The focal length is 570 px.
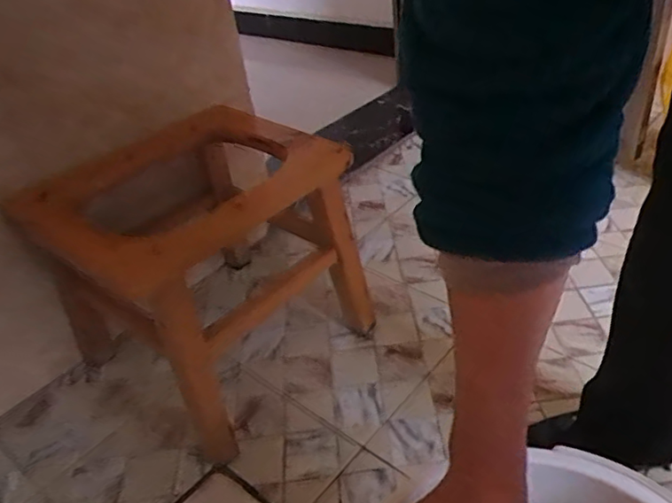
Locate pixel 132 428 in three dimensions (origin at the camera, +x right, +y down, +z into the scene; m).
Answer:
(-0.289, 0.252, 0.823)

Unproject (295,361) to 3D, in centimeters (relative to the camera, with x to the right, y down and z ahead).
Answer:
(-6.2, 17.1, 88.6)

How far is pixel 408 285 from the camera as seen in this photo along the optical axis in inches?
39.49

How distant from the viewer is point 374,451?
2.451 feet

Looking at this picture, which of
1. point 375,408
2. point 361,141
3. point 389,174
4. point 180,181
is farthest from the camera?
point 361,141

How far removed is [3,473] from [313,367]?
0.426m

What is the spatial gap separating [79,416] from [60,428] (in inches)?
1.07

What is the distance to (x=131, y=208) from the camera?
83.8 centimetres

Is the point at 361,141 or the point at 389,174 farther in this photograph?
the point at 361,141

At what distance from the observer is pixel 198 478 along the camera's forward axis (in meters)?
0.744

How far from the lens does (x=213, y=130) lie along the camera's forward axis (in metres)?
0.880

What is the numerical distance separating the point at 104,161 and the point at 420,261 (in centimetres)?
56.3

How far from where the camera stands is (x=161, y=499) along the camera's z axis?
0.725 meters

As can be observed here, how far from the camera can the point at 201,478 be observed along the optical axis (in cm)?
74.3

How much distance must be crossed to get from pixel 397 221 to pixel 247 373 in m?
0.444

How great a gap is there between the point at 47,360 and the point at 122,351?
11.9cm

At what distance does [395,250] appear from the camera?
1085mm

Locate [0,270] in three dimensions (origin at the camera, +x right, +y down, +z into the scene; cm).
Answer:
(-43.7, 2.5, 76.1)

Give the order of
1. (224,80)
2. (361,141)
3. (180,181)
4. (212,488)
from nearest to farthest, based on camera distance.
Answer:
(212,488) < (180,181) < (224,80) < (361,141)

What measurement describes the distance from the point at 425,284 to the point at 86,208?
1.813 feet

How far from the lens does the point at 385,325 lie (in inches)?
36.95

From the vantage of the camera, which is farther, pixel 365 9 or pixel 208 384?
pixel 365 9
